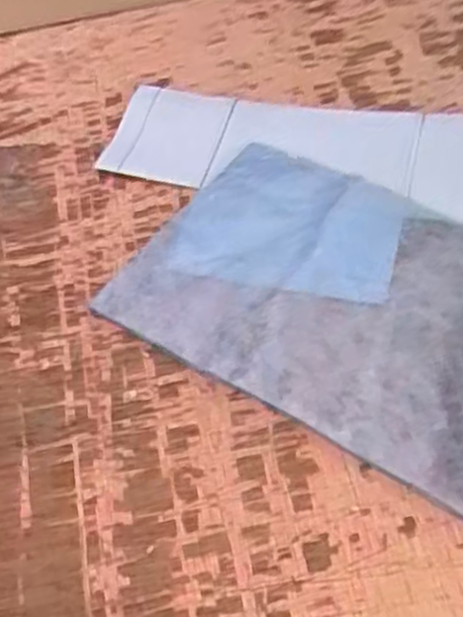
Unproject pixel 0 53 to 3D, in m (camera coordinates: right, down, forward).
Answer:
(-0.114, -0.125, 0.372)

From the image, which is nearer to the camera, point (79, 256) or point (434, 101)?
point (79, 256)

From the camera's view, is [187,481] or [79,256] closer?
[187,481]

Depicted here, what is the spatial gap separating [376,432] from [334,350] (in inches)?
1.30

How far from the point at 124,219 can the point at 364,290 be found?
99mm

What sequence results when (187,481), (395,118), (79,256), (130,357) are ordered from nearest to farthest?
(187,481) < (130,357) < (79,256) < (395,118)

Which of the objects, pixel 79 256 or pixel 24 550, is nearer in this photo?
pixel 24 550

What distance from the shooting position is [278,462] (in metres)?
0.218

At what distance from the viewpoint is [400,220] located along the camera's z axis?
0.280 metres

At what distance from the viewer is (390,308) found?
0.252 metres

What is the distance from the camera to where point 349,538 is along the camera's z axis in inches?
7.94

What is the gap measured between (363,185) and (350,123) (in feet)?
0.131

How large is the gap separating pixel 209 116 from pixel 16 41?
12.0 cm

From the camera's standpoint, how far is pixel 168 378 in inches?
9.43

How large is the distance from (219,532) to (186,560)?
1.2 centimetres

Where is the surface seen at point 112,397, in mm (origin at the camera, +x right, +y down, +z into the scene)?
(-38, 29, 235)

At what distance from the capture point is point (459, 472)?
0.687ft

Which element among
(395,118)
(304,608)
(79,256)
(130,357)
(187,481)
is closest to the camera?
(304,608)

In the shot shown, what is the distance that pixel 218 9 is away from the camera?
0.388m

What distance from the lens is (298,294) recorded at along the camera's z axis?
0.845ft

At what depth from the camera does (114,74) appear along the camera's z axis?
35.4 cm

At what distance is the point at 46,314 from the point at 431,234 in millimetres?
142

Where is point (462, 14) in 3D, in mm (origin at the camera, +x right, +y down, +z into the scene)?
(114, -145, 380)
